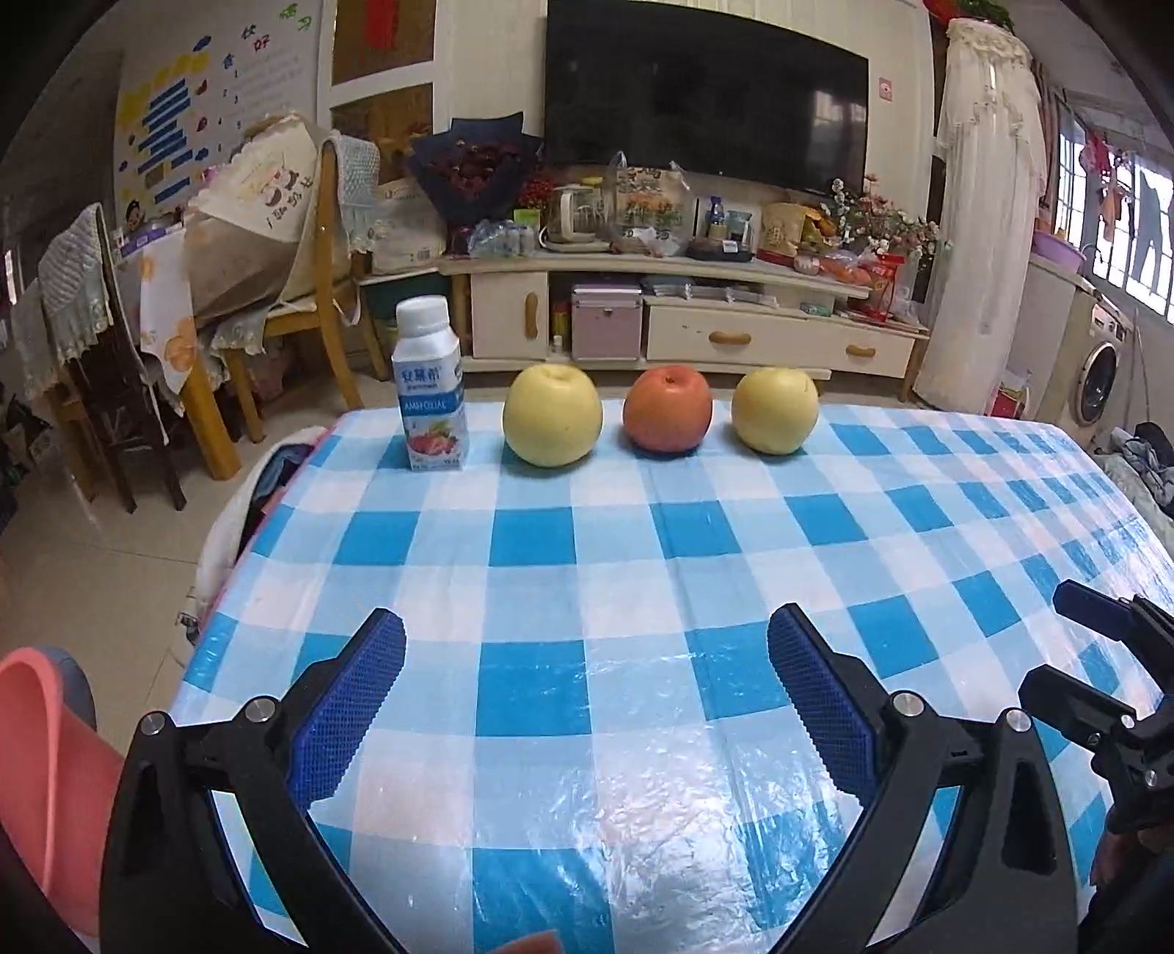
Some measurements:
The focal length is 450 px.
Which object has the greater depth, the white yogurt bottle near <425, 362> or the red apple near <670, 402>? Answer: The more distant is the red apple.
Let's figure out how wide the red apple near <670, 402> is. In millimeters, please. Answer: Approximately 74 mm.
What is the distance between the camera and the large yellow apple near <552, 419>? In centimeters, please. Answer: Around 32.5 cm.
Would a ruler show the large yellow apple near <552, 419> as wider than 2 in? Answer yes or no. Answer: Yes.
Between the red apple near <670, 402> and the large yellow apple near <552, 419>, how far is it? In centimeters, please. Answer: I'd say 9.6 cm.
